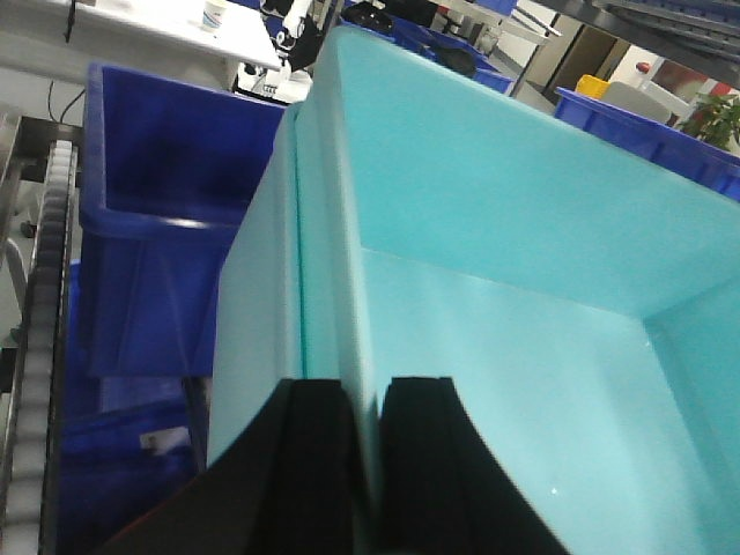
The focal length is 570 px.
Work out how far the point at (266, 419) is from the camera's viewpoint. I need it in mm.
98 millimetres
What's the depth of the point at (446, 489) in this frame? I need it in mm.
82 millimetres
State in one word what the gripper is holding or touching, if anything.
Bin
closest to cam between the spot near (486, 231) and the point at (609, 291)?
the spot near (486, 231)
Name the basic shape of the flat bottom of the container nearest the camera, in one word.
Rectangular
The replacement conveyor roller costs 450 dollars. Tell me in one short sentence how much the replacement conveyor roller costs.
The replacement conveyor roller costs 450 dollars.
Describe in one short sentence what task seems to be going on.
The gripper seems to be handling an empty turquoise bin.
